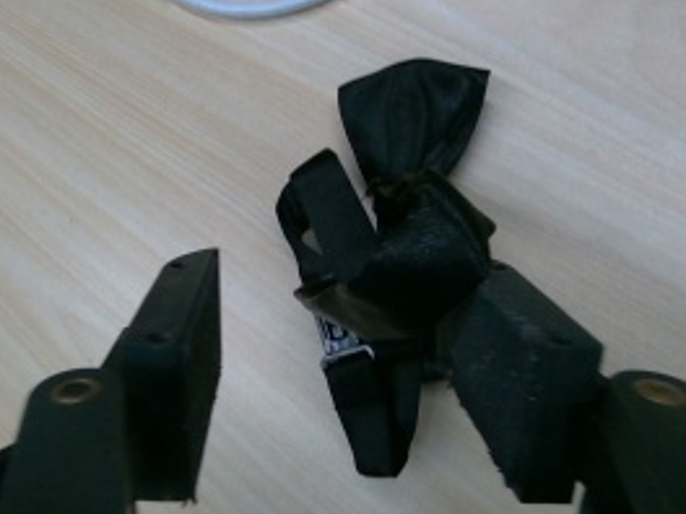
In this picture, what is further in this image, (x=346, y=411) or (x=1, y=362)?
(x=1, y=362)

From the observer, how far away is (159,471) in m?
0.074

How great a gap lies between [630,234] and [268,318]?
112mm

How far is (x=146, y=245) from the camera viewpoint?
20.7 centimetres

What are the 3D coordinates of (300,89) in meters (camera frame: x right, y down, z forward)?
(-0.016, -0.060, 0.203)

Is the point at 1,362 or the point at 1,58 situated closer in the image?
the point at 1,362

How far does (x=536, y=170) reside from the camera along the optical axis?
17.9 centimetres

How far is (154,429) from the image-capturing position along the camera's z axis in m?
0.072

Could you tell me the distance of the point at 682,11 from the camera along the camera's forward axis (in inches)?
6.96

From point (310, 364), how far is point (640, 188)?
11.1 cm

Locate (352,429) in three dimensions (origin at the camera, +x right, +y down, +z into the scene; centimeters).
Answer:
(0.2, 4.8, 15.7)

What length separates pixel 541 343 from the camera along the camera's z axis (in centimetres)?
7.5

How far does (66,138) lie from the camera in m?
0.226

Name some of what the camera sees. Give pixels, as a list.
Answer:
- black bow tie [388,253]

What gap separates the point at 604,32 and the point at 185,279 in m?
0.157

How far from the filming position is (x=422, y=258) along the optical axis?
108 mm

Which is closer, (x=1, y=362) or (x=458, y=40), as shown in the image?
(x=458, y=40)

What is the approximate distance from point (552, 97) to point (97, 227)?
16.8cm
